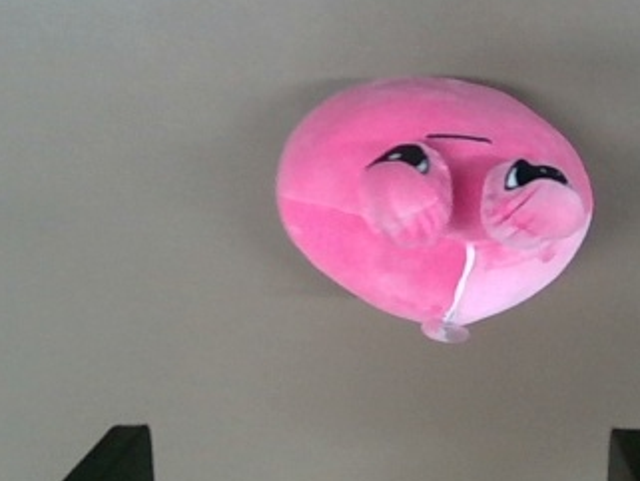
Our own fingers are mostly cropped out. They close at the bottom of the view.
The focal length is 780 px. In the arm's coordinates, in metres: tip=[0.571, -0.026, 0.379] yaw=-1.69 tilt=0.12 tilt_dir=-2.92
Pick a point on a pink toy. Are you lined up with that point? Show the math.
Pink toy: pixel (429, 192)
Where the gripper would land: (389, 233)
Error right in the picture ≈ 0.019 m
Error up in the picture ≈ 0.018 m
Picture right, in the arm's axes = (cos(yaw), sin(yaw)) = (cos(-1.69), sin(-1.69)) = (-0.119, -0.993)
Picture up, in the arm's axes = (-sin(yaw), cos(yaw)) = (0.993, -0.119)
Move = error right * picture right + error up * picture up = 0.019 * (-0.119, -0.993) + 0.018 * (0.993, -0.119) = (0.016, -0.021) m
Target = tip + move = (0.571, -0.026) + (0.016, -0.021) = (0.587, -0.047) m
Length of the move = sqrt(0.016^2 + (-0.021)^2) = 0.026 m
Lined up (within 0.02 m)? 0.026 >= 0.02, so no
